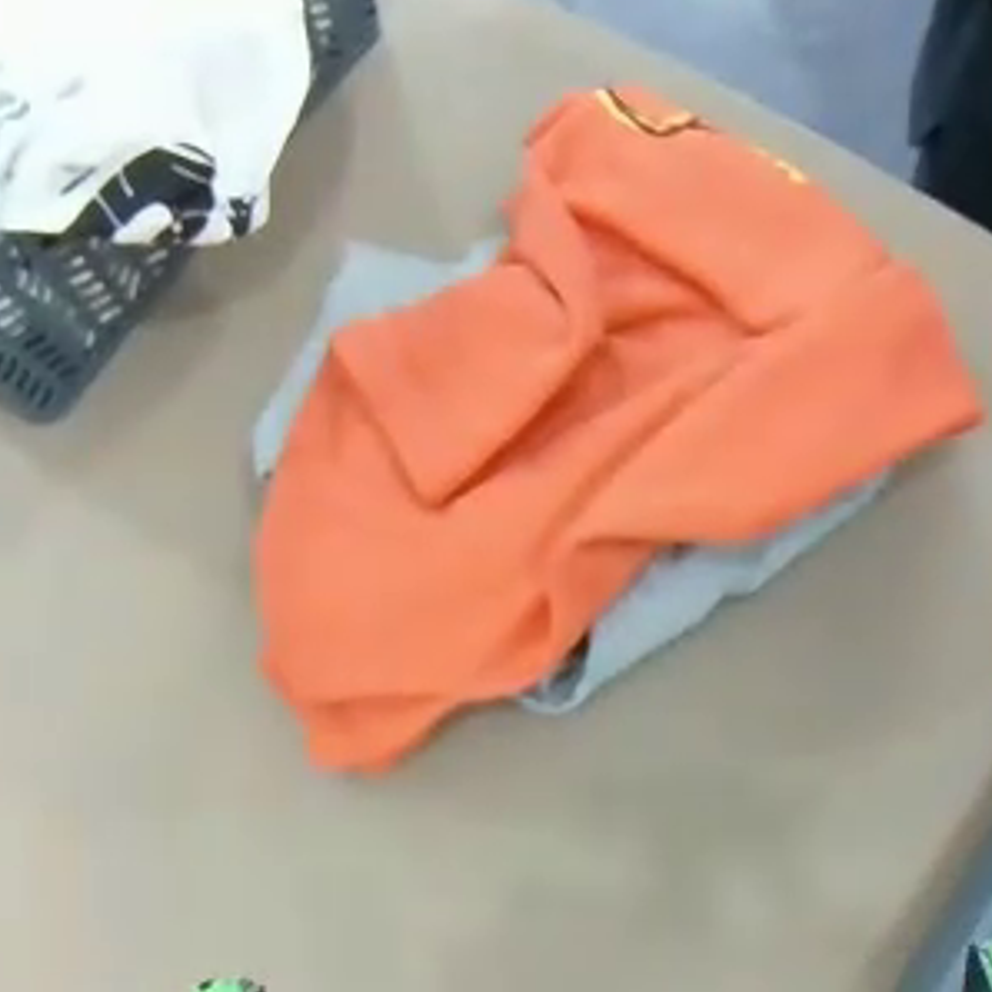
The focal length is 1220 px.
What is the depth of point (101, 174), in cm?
39.0
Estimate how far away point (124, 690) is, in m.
0.494
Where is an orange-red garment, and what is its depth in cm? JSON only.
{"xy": [607, 384], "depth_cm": 46.3}
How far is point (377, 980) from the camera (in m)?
0.471
